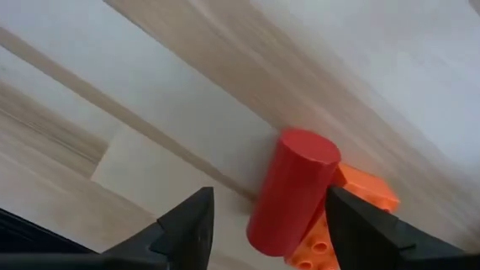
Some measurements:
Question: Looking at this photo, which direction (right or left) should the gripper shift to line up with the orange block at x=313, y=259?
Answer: Right

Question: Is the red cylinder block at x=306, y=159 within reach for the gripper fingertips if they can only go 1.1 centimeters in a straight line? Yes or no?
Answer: No

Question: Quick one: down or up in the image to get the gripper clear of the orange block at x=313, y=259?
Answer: Up

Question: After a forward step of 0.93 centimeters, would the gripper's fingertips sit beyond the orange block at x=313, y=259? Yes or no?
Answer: No

